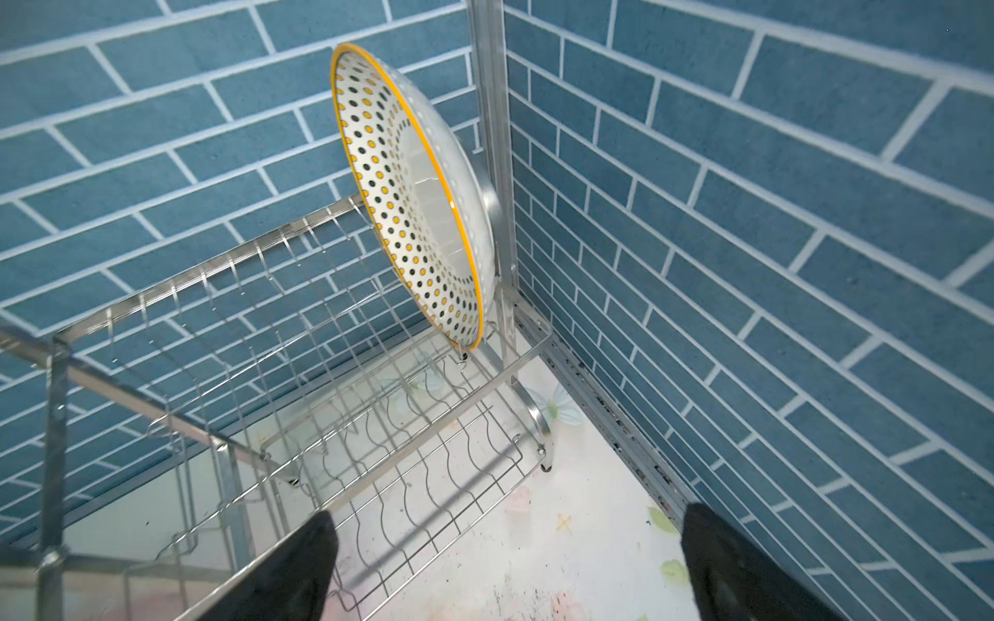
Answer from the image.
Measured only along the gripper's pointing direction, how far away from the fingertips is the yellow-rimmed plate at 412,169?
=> 253 millimeters forward.
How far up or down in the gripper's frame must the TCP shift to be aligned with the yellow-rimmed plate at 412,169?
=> 63 millimeters up.
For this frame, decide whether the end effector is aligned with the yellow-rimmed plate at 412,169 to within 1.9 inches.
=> No.
